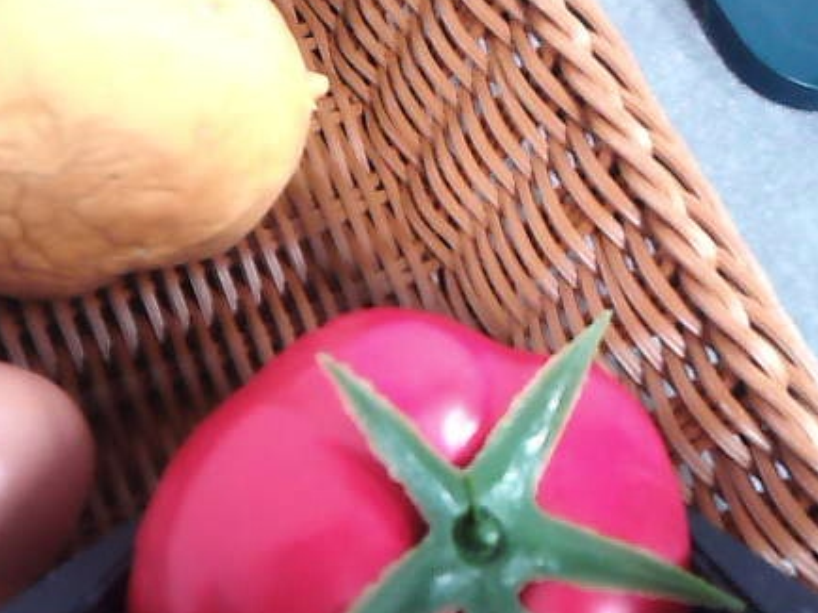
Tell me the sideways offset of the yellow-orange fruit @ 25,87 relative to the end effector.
Left 59 millimetres
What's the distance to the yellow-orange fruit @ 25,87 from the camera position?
129 millimetres
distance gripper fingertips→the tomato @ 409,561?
36 millimetres
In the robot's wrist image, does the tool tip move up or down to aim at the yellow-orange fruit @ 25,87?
Up
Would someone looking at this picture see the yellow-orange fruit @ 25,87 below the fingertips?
No
